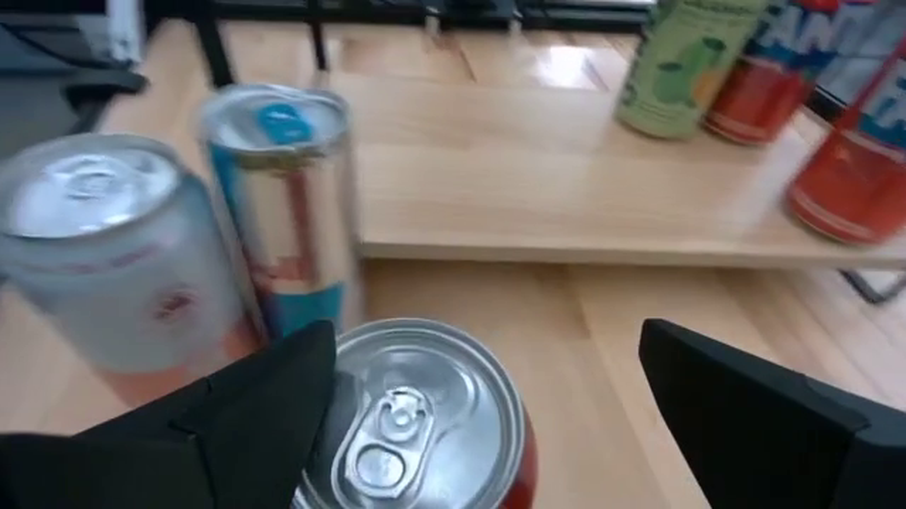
Operator: Should the TCP slide left or right to align with the green can located at (697,33)?
Robot: right
Operator: Sideways and up-down adjustment to point the claw at the slim blue-and-silver can located at (275,127)? Give it in inches.
Robot: 2.8 inches to the left, 1.7 inches up
Operator: how far forward along the approach axis is the green can located at (697,33) relative to the finger tips
Give it in inches.
Robot: 8.9 inches
Operator: wrist camera vertical offset from the tool axis to the green can located at (697,33)
Give it in inches.
Robot: 3.5 inches up
Operator: Robot, how far forward along the approach axis is the slim blue-and-silver can located at (275,127) from your fingertips? Give it in inches.
Robot: 2.6 inches
